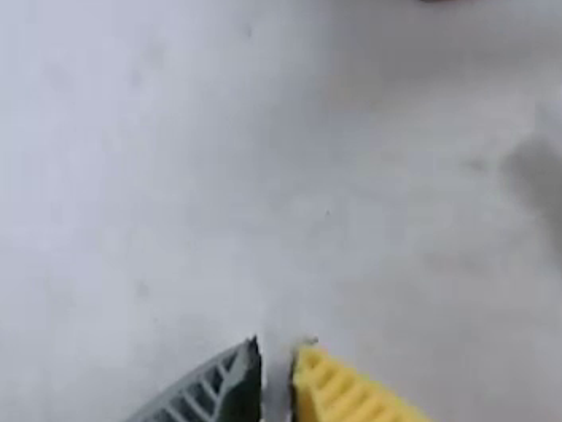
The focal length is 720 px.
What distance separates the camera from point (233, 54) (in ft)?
0.797

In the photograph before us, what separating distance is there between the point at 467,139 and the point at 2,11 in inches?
7.08

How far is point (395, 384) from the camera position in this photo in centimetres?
17.7

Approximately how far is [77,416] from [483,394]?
0.348ft

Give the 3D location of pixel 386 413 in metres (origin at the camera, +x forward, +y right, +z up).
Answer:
(0.113, 0.017, -0.032)

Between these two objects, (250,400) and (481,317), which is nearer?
(250,400)

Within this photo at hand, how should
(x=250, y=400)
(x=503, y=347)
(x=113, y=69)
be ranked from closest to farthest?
(x=250, y=400)
(x=503, y=347)
(x=113, y=69)

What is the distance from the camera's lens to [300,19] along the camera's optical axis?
0.245 meters

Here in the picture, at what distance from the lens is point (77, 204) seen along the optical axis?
0.736ft

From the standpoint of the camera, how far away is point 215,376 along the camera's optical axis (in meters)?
0.126

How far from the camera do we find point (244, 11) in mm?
254

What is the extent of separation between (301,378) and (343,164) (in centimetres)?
9.5

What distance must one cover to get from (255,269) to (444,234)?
0.053 metres

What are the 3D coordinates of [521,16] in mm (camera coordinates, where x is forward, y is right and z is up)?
(224, 75, 61)

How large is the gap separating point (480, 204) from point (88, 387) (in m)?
0.118

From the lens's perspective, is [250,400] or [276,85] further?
[276,85]

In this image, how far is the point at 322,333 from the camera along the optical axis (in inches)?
7.41

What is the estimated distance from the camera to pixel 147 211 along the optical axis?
0.216 m

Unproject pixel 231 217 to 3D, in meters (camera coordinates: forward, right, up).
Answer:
(0.208, -0.014, -0.002)

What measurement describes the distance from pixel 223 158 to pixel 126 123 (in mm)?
39

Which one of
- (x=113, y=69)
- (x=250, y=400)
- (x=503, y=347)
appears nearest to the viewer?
(x=250, y=400)

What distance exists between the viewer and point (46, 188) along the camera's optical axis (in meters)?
0.231

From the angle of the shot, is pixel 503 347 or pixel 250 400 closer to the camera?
pixel 250 400
